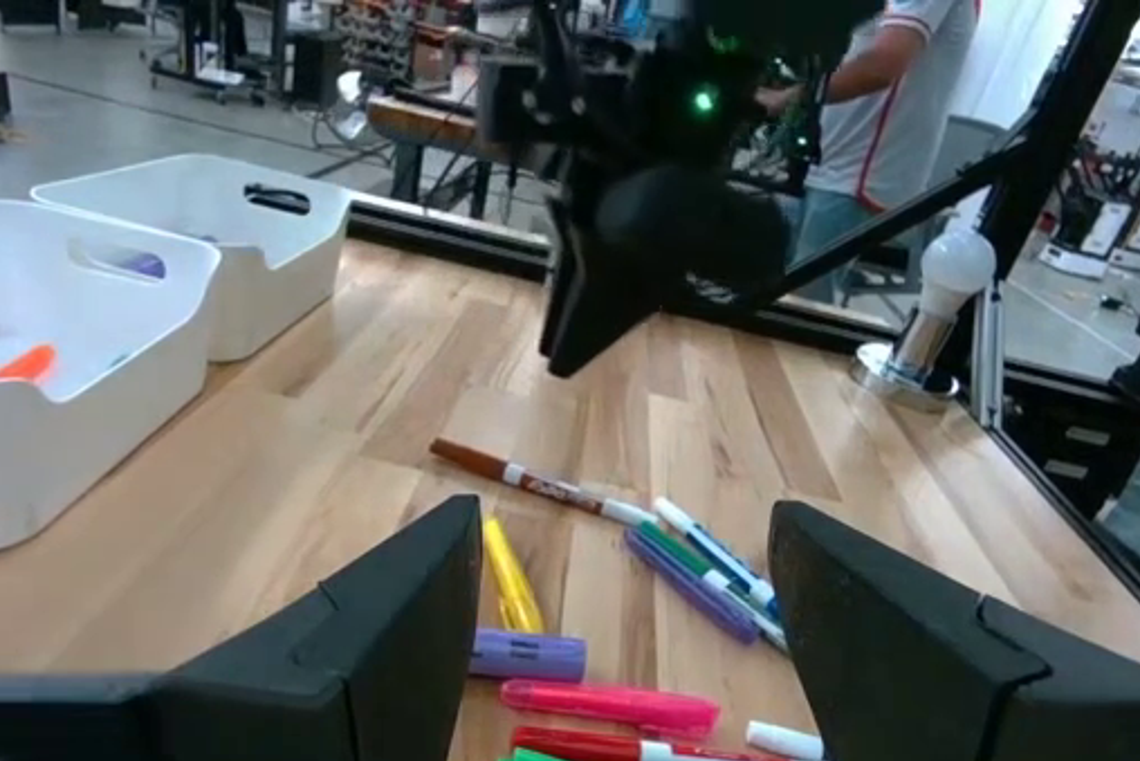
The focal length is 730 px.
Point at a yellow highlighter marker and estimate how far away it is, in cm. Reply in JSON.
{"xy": [521, 618], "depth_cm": 31.6}
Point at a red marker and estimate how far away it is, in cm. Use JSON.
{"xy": [622, 753], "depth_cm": 26.4}
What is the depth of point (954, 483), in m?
0.542
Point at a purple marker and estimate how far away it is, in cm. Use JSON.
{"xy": [701, 596], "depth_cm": 35.6}
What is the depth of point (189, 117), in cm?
444.2
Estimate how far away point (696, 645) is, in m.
0.332
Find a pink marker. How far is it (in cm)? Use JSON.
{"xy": [672, 714], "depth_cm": 28.5}
